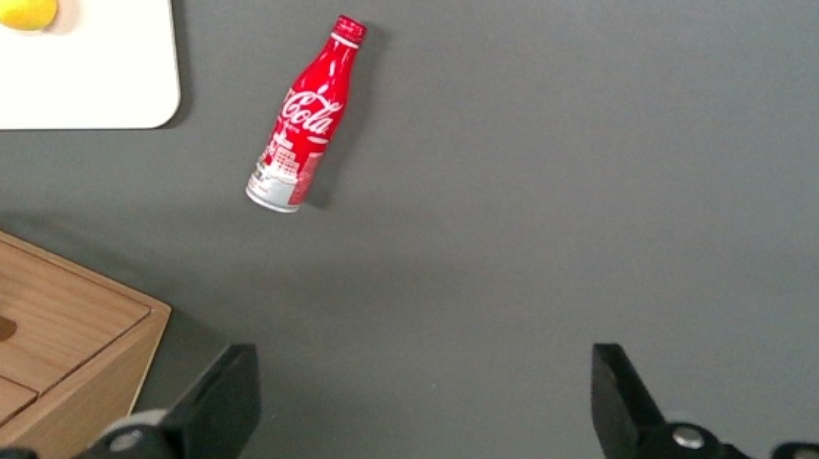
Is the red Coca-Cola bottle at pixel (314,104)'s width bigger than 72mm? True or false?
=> false
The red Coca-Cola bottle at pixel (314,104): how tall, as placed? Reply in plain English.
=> Its top is 50mm up.
